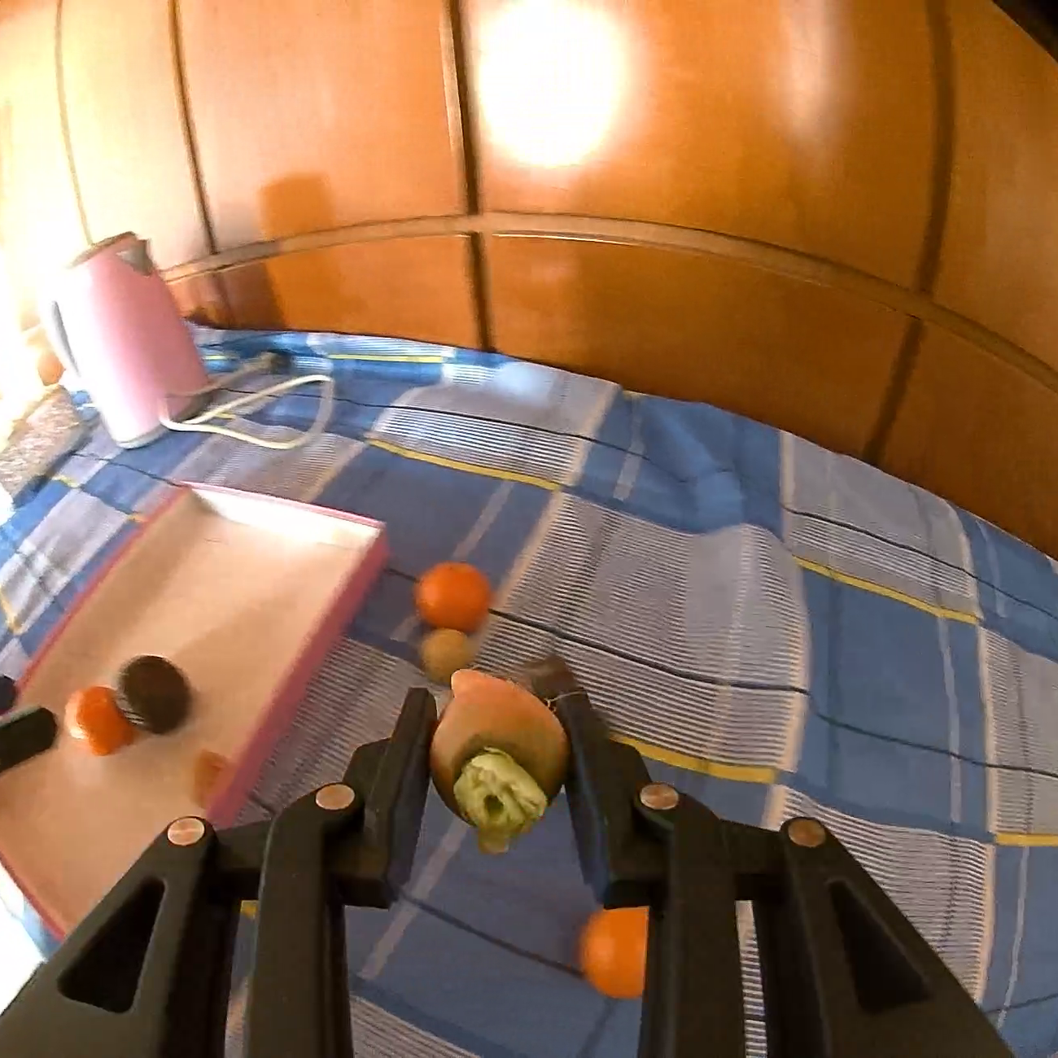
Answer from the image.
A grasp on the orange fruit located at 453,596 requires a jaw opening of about 1.5 in.
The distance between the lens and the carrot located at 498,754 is 3.6 in.
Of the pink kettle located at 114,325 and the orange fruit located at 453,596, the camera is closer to the orange fruit.
